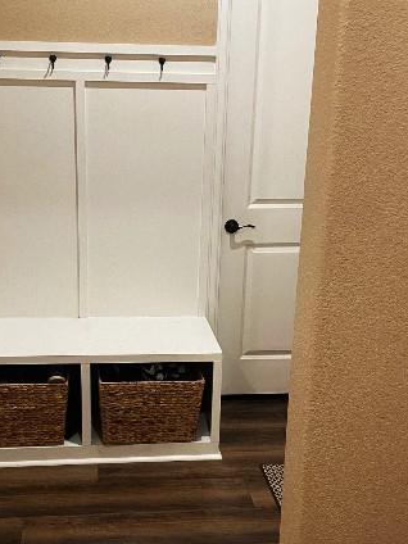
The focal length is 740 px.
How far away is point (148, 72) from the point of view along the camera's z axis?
10.3 ft

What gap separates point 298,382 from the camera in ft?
5.36

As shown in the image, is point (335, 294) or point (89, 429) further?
point (89, 429)

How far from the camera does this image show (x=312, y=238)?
154 cm

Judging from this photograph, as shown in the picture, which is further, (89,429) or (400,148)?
(89,429)

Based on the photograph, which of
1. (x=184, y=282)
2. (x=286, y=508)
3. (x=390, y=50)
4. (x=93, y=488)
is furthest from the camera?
(x=184, y=282)

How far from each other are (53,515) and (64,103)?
5.44 ft

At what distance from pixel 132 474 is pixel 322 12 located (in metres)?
2.05

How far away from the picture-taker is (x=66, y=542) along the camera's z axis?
97.7 inches

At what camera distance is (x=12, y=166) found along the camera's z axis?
312 centimetres

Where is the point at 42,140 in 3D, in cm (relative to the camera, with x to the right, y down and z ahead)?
(-68, -55, 312)

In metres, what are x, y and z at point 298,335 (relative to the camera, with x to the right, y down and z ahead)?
(0.21, 0.14, 1.64)

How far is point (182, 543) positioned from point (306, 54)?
2113 mm

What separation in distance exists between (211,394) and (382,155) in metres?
1.85

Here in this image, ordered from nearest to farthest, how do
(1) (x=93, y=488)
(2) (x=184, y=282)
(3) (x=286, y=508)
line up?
1. (3) (x=286, y=508)
2. (1) (x=93, y=488)
3. (2) (x=184, y=282)

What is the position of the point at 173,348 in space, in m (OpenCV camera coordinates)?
(-0.12, 0.31, 3.03)

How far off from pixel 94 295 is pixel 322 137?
1986 millimetres

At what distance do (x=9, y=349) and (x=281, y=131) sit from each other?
1.54 meters

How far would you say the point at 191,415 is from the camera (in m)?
3.03

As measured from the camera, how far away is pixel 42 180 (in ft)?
10.3

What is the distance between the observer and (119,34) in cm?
308

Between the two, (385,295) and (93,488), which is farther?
(93,488)

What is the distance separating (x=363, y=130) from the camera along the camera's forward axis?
1441mm
